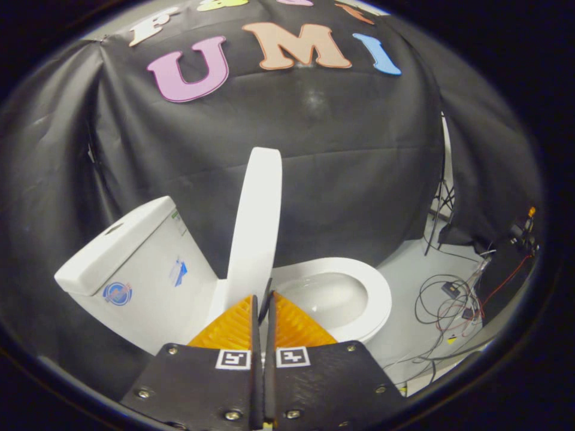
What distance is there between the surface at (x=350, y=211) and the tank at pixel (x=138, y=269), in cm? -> ~75.9 centimetres
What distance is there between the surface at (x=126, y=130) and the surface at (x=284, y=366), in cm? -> ~88.0 centimetres
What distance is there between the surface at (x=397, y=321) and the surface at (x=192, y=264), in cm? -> ~87.0 centimetres
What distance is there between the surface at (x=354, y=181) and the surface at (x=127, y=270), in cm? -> ~77.7 centimetres
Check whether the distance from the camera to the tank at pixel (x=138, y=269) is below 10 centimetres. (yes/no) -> No
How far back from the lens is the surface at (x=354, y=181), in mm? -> ~744 millimetres
